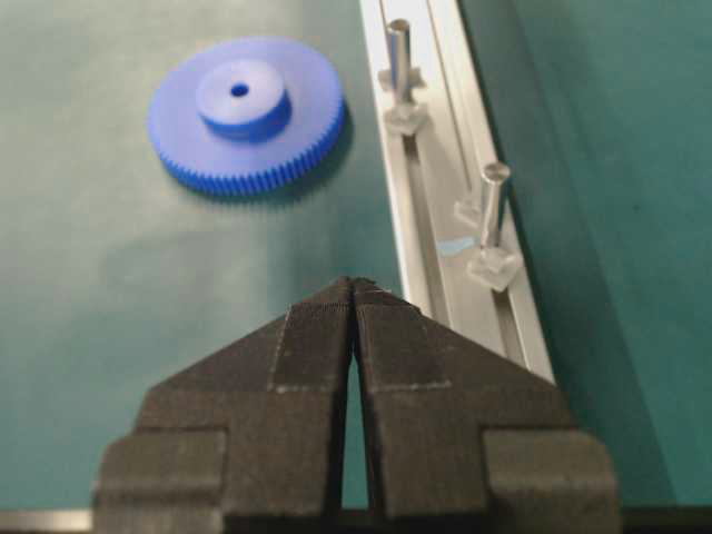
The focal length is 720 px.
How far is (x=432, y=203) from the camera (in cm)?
37.9

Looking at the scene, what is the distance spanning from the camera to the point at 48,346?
0.380m

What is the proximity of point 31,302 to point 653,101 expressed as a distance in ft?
1.223

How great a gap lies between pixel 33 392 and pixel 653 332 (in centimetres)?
30.8

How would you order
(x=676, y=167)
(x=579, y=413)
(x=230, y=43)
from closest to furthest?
(x=579, y=413), (x=676, y=167), (x=230, y=43)

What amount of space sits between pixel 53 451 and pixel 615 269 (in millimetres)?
292

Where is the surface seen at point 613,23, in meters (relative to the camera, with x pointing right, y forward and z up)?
(0.168, 0.463, 0.163)

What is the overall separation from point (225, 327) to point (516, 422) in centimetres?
30.2

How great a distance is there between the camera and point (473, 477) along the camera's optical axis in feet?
0.254

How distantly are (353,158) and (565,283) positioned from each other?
5.61 inches

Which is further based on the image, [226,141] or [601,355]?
[226,141]

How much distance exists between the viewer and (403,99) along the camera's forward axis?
40.5 centimetres

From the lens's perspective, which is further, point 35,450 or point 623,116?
point 623,116

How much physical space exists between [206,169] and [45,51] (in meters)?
0.190

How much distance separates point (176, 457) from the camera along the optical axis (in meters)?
0.079

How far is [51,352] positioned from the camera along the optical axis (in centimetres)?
37.8

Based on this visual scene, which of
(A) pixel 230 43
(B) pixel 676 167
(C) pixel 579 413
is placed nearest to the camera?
(C) pixel 579 413

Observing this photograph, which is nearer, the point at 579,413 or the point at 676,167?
the point at 579,413

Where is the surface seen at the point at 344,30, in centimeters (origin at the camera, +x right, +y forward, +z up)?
(-0.5, 48.6, 16.6)

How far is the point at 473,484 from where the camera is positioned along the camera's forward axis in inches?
3.04

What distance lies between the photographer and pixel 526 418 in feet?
0.282

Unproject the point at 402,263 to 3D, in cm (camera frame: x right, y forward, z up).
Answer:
(2.6, 36.6, 0.7)

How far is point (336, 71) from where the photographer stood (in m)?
0.466
